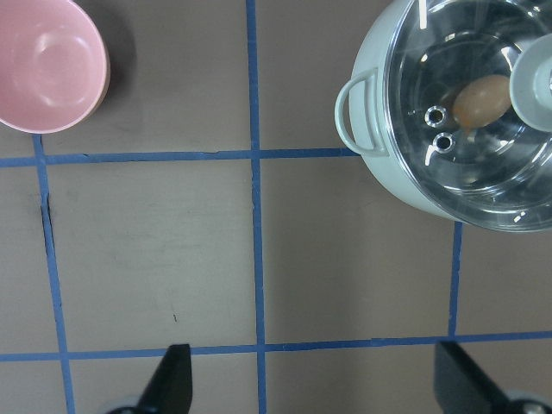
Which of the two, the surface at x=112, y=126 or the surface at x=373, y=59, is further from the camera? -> surface at x=112, y=126
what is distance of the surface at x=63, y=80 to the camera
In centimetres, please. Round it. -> 42
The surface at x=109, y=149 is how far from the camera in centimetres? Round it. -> 44
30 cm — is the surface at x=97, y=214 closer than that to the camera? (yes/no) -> No.
